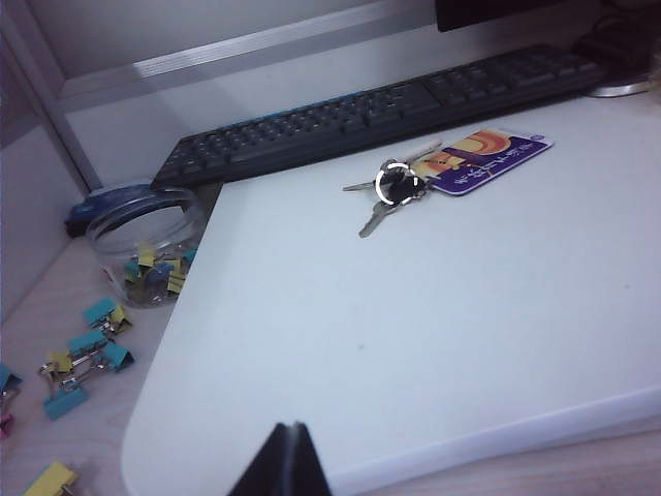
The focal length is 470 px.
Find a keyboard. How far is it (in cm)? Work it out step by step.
Pixel: (362, 120)
Opposite edges: (158, 170), (593, 62)
Size in pixels = √((593 - 158)² + (170 - 62)²) = 448 px
True size ≈ 42.7 cm
Distance from the camera = focal length × true size / size in pixels = 470 × 42.7 / 448 = 44.8 cm
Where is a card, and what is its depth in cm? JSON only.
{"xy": [485, 161], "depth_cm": 36.9}
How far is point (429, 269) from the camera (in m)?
0.28
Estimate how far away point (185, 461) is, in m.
0.21
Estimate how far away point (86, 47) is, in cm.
54.5
